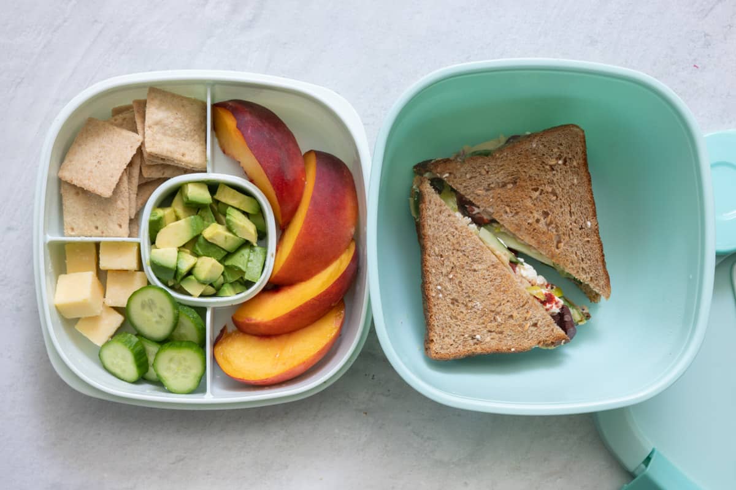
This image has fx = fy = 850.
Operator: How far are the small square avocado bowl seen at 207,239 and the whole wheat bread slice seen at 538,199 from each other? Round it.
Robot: 7 inches
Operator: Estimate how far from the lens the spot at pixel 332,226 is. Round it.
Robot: 18 inches
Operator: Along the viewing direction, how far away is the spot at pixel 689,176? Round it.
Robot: 17 inches
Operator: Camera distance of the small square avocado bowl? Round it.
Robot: 18 inches
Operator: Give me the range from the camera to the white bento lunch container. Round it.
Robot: 18 inches
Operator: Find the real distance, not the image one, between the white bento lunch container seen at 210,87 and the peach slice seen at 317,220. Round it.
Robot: 4 inches
